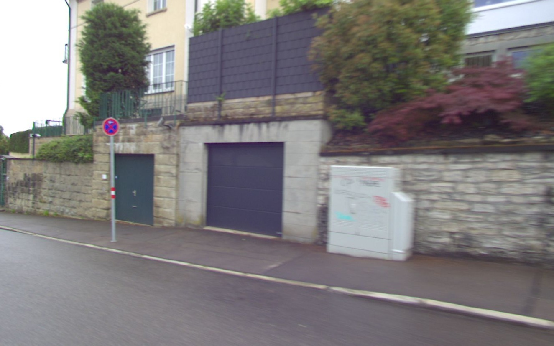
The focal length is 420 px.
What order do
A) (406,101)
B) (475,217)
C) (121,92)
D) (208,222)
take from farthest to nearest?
(121,92), (208,222), (406,101), (475,217)

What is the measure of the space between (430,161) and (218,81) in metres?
5.74

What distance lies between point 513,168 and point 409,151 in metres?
1.65

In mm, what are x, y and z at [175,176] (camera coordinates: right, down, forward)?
(-2862, 84, 11502)

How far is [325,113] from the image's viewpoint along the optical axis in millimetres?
9037

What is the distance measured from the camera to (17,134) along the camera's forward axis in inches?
1290

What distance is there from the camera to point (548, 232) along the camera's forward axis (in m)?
6.81

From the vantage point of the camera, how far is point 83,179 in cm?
1423

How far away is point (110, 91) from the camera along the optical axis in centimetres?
1584

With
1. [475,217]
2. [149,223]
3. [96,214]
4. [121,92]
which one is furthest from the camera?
[121,92]

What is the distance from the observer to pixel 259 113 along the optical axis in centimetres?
1020

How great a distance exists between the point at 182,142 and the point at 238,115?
1.95 meters

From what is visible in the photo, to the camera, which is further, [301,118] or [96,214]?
[96,214]

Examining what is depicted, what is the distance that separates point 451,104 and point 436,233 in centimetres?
223

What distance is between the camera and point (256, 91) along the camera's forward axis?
10.3 metres

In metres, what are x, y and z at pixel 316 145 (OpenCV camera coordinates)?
(0.82, -0.58, 9.08)

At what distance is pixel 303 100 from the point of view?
952cm

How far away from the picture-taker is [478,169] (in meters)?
7.37

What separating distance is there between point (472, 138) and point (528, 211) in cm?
142

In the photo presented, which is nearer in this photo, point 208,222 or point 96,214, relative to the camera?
point 208,222

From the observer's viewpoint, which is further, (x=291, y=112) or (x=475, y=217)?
(x=291, y=112)

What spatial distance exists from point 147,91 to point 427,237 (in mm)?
11464

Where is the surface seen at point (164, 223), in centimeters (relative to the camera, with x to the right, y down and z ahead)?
(-323, 140, 1172)
